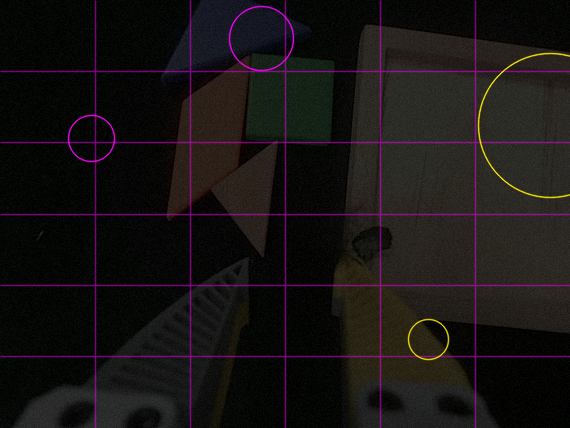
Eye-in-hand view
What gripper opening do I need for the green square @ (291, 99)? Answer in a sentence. To fit around the green square @ (291, 99), the fingers should spread 3.5 centimeters.
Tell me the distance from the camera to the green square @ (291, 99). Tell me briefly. The camera depth at the green square @ (291, 99) is 16.5 centimeters.
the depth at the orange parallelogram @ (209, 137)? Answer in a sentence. Looking through the camera, the orange parallelogram @ (209, 137) is about 16.2 centimeters away.
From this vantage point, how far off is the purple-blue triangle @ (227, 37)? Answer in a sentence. The purple-blue triangle @ (227, 37) has a depth from the camera of 16.8 centimeters.
